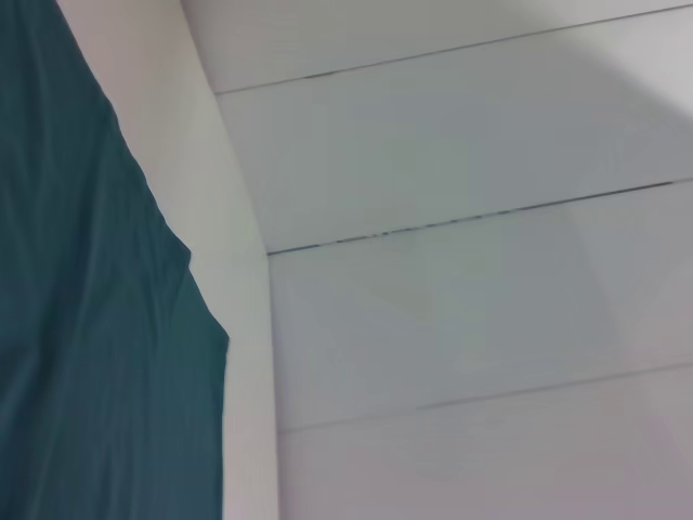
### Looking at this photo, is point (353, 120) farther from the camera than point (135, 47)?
Yep.

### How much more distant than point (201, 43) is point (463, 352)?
Around 16.9 cm.

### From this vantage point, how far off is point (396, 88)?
Around 110.1 cm.

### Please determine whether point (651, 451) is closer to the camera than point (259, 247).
Yep.

